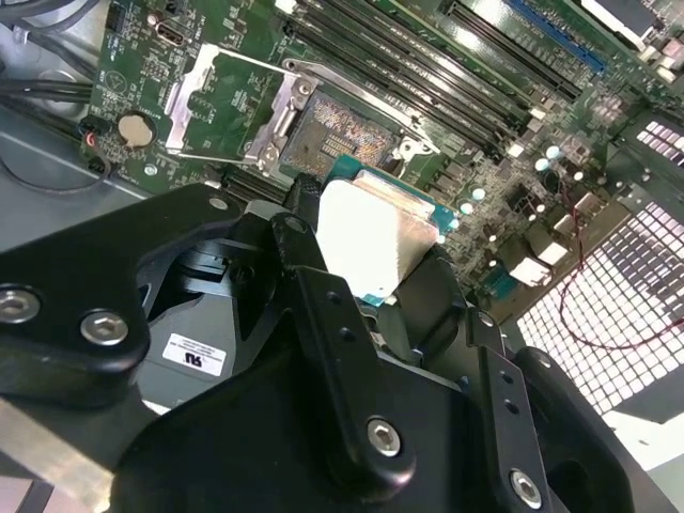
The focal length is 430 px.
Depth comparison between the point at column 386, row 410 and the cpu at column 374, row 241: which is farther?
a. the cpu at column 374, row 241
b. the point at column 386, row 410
a. the cpu at column 374, row 241

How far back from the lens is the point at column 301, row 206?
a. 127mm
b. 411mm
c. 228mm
a. 127mm

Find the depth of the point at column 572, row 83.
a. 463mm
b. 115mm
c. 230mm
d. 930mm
c. 230mm

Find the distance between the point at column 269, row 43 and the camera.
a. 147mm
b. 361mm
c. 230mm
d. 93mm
c. 230mm

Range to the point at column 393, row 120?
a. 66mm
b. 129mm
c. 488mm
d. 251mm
d. 251mm

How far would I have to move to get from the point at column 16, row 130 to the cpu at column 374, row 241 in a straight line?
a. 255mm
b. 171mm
a. 255mm

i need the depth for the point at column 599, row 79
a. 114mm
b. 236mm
b. 236mm

